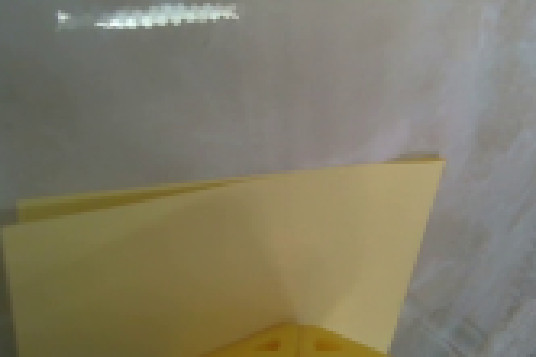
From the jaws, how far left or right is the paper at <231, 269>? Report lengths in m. 0.012 m left
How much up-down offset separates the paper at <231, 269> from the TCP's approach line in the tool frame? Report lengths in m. 0.030 m up
